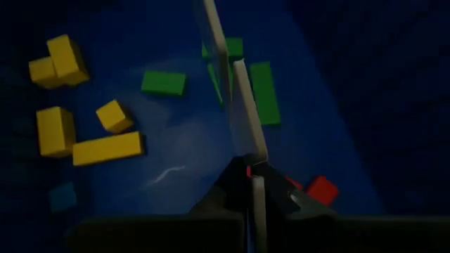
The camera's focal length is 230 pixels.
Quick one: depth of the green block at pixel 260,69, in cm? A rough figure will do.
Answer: 34
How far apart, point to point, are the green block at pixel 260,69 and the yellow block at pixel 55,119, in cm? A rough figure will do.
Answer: 29
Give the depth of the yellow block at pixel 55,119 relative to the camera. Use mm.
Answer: 297
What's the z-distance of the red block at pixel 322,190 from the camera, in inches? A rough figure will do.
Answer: 11
